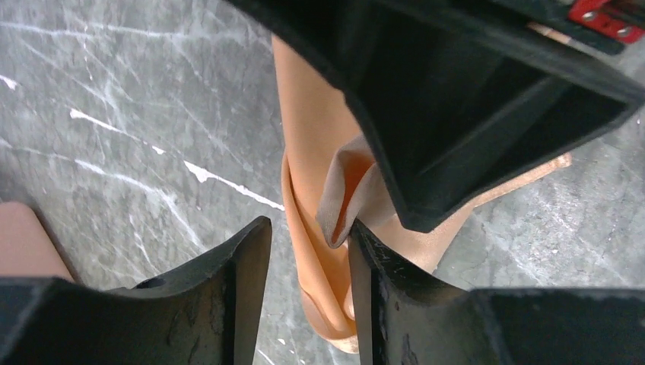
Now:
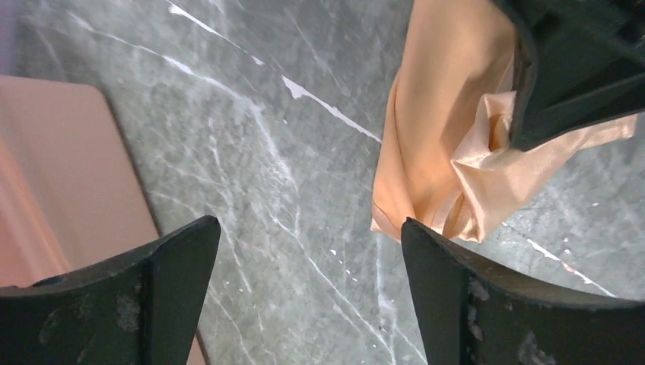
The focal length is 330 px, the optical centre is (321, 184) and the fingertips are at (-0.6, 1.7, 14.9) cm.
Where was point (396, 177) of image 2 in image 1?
[310, 255]
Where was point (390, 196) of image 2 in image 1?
[313, 279]
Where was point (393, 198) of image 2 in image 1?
[315, 281]
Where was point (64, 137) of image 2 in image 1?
out of view
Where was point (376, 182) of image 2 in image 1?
[298, 261]
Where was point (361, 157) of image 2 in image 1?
[281, 234]
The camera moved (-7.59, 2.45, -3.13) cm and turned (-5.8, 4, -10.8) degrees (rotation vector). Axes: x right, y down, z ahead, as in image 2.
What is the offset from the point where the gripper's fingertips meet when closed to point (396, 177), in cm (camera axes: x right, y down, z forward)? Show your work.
Match in image 1: (310, 255)
Lens distortion: small
Corrected for the turn = (310, 255) rotated by (5.8, -4, 10.8) degrees = (277, 216)
Shift in x = 277 - 396 = -119 px
Pixels from centre = 277 - 321 = -44 px
Depth = (focal length · move right - pixels from centre · move ahead) / shift = (330 · (-7.59) - (-44) · (-3.13)) / (-119) = (-2504.7 - 137.72) / (-119) = -2642.42 / (-119) = 22.2 cm
Right of the camera = (x - centre x) · depth / focal length = (396 - 321) · 22.2 / 330 = 5.0 cm
Down from the camera = (y - centre y) · depth / focal length = (177 - 184) · 22.2 / 330 = -0.5 cm
From the fingertips = (right, down, depth) - fingertips = (5.0, -0.5, 22.2) - (-0.6, 1.7, 14.9) = (5.6, -2.2, 7.3) cm
If I closed now, would that point be between the fingertips? no
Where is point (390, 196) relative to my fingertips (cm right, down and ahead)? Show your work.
Match in image 1: (313, 279)
Lens distortion: small
Corrected for the turn = (313, 279) rotated by (5.8, -4, 10.8) degrees = (276, 239)
Shift in x = 276 - 390 = -114 px
Pixels from centre = 276 - 321 = -45 px
Depth = (focal length · move right - pixels from centre · move ahead) / shift = (330 · (-7.59) - (-45) · (-3.13)) / (-114) = (-2504.7 - 140.85) / (-114) = -2645.55 / (-114) = 23.2 cm
Right of the camera = (x - centre x) · depth / focal length = (390 - 321) · 23.2 / 330 = 4.9 cm
Down from the camera = (y - centre y) · depth / focal length = (196 - 184) · 23.2 / 330 = 0.8 cm
From the fingertips = (right, down, depth) - fingertips = (4.9, 0.8, 23.2) - (-0.6, 1.7, 14.9) = (5.5, -0.9, 8.3) cm
If I closed now, would that point be between the fingertips? no
